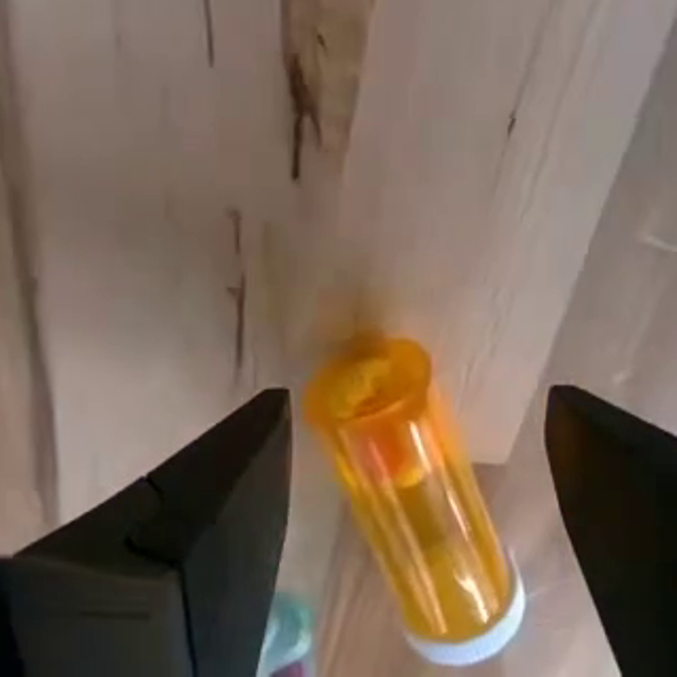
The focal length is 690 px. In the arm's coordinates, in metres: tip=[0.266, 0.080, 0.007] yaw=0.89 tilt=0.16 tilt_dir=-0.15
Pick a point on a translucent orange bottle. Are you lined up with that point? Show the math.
Translucent orange bottle: at (413, 498)
Where the gripper would land: (419, 372)
Gap right in the picture ≈ -0.001 m
Gap up in the picture ≈ -0.020 m
Picture right, in the arm's axes = (cos(yaw), sin(yaw)) = (cos(0.89), sin(0.89)) = (0.629, 0.777)
Picture up, in the arm's axes = (-sin(yaw), cos(yaw)) = (-0.777, 0.629)
Move = gap right · picture right + gap up · picture up = -0.001 · (0.629, 0.777) + (-0.020) · (-0.777, 0.629) = (0.015, -0.013) m
Target = tip + move = (0.266, 0.080) + (0.015, -0.013) = (0.281, 0.067) m
Length of the move = √(0.015² + (-0.013)²) = 0.01985 m
Lined up (within 0.02 m)? 0.01985 < 0.02, so yes
